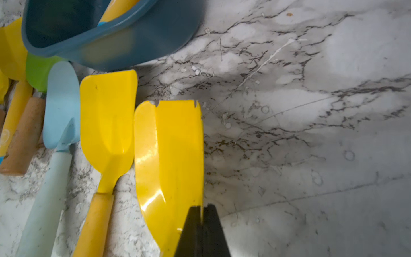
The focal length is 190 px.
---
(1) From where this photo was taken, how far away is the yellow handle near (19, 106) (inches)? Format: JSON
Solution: {"answer_in": 9.2}
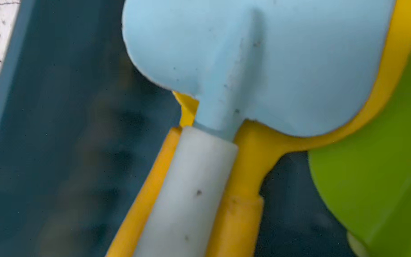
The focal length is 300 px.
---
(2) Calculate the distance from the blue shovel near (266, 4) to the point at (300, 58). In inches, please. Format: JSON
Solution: {"answer_in": 0.6}
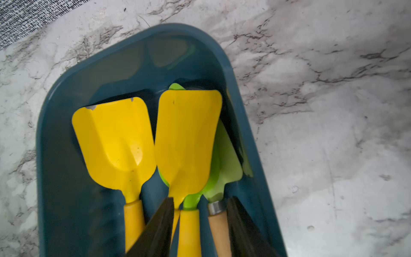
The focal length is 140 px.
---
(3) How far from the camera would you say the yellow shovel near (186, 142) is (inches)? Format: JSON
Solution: {"answer_in": 4.6}
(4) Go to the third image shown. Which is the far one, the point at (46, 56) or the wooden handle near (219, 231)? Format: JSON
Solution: {"answer": "point at (46, 56)"}
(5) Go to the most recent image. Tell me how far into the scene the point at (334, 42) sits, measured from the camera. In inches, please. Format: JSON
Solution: {"answer_in": 5.1}
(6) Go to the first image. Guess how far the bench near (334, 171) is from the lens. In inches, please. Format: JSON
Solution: {"answer_in": 4.7}
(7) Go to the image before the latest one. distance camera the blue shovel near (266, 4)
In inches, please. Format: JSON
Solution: {"answer_in": 3.2}
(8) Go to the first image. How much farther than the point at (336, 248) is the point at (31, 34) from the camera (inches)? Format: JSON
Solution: {"answer_in": 2.0}
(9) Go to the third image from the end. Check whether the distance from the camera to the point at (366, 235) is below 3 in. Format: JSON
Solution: {"answer": false}
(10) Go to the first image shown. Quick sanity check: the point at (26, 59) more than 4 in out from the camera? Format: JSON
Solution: {"answer": true}
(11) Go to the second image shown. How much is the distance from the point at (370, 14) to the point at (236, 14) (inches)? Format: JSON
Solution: {"answer_in": 1.3}
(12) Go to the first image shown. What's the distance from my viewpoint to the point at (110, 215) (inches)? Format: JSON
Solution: {"answer_in": 7.0}
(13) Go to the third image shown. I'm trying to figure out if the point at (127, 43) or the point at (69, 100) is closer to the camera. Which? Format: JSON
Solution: {"answer": "point at (127, 43)"}
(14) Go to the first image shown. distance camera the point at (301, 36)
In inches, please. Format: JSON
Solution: {"answer_in": 5.3}
